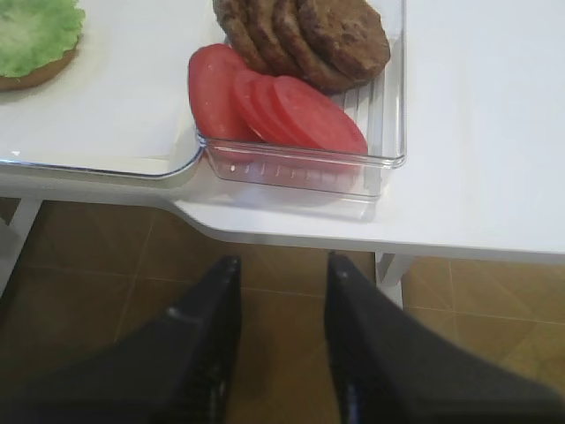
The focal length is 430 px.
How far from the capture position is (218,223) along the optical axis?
29.6cm

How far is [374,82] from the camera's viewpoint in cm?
35.9

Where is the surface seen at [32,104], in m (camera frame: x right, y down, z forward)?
(-0.203, -0.075, 0.349)

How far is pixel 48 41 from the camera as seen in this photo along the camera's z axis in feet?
1.180

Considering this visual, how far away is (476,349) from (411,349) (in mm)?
1090

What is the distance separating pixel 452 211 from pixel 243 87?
0.552 ft

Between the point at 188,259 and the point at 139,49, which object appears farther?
the point at 188,259

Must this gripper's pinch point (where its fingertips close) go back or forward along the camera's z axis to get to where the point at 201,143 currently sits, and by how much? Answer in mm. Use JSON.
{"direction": "forward", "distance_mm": 153}

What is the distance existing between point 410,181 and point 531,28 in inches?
8.78

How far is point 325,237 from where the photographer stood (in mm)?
292

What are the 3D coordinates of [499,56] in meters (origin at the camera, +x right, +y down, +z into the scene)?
(0.191, -0.126, 0.387)

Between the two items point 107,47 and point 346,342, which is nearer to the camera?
point 346,342

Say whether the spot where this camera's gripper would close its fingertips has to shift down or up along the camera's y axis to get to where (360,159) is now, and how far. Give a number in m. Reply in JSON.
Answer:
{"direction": "up", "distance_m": 0.049}

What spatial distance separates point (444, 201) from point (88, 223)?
3.637ft

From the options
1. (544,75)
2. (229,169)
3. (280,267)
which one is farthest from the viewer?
(280,267)

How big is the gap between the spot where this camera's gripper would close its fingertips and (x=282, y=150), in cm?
15.7

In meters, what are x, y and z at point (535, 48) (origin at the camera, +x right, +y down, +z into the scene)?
(0.227, -0.136, 0.393)

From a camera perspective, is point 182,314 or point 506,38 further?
point 506,38

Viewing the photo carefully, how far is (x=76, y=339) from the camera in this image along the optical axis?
3.376ft

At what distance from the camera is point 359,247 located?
0.978 feet

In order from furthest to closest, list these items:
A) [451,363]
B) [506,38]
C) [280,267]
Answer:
[280,267] → [506,38] → [451,363]

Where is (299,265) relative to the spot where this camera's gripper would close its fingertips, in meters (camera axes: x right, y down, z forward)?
(0.039, 0.151, 1.006)

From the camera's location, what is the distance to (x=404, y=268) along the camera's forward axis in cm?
102.6

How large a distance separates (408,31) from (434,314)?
0.830 metres

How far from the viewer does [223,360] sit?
0.096 m

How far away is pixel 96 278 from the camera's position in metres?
1.111

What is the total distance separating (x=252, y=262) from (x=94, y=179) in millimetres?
862
